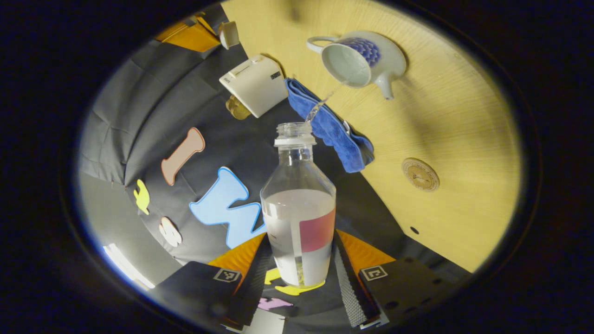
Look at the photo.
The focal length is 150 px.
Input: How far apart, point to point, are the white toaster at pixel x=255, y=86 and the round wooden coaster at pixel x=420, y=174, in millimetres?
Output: 502 millimetres
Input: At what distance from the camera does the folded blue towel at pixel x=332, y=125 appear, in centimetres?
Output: 37.4 centimetres
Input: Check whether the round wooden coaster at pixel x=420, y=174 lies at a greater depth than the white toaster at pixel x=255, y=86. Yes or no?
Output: no
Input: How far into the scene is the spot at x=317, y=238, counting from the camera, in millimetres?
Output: 99 millimetres
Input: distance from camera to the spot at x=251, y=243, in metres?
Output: 0.112 metres
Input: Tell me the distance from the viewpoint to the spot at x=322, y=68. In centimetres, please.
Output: 23.4 centimetres
